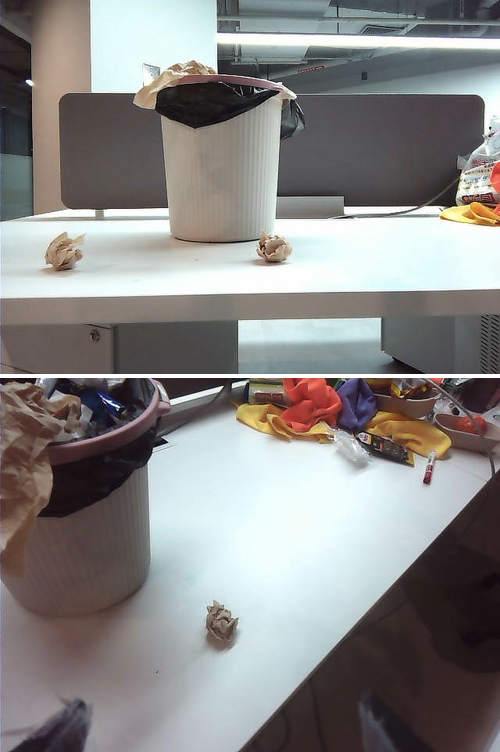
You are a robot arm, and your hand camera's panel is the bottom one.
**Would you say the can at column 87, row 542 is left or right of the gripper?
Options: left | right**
left

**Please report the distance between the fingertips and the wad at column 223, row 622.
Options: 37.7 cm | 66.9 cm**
37.7 cm

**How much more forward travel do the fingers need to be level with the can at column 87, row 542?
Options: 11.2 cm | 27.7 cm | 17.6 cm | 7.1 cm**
27.7 cm

